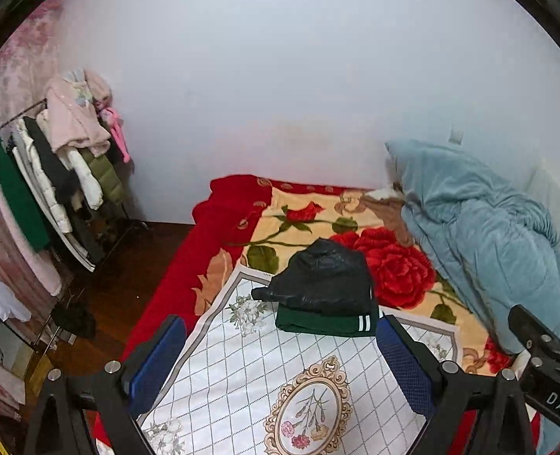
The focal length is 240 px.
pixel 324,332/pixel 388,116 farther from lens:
pixel 388,116
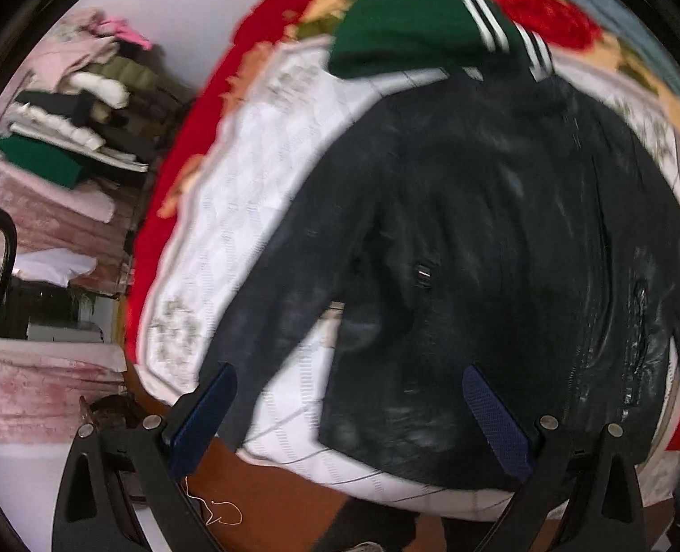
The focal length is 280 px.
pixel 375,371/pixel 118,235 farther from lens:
pixel 118,235
